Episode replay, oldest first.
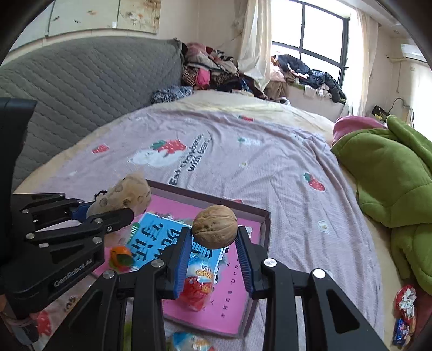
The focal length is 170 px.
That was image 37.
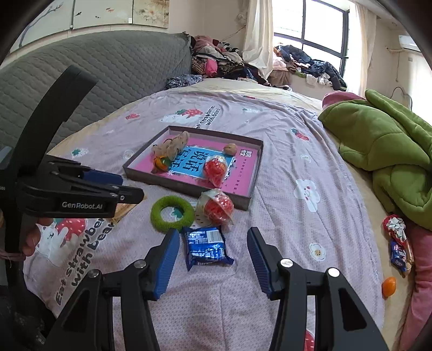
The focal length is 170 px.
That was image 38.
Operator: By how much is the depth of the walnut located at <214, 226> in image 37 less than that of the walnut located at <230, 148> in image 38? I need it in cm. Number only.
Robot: 30.3
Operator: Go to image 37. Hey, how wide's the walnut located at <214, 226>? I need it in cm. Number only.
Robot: 3.3
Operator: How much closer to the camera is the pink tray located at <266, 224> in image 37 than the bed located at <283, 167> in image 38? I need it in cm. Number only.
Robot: 11.1
